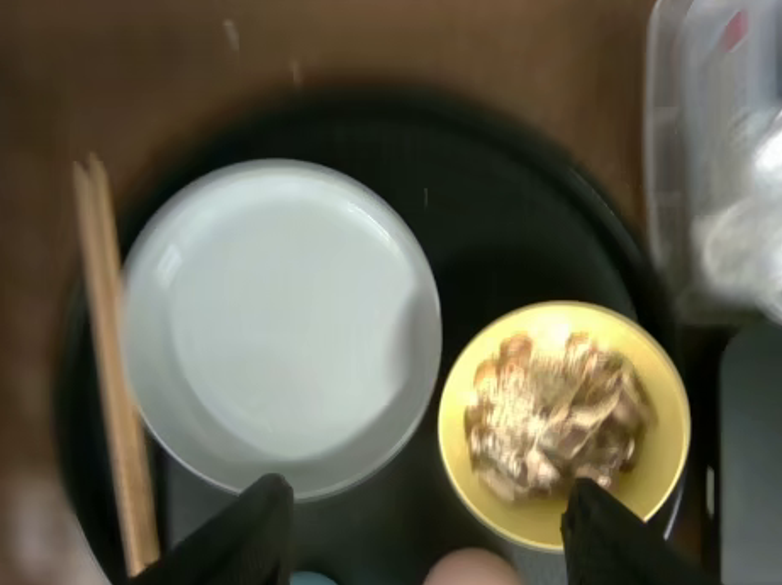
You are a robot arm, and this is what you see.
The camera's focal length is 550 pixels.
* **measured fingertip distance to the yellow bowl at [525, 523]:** 20.9 centimetres
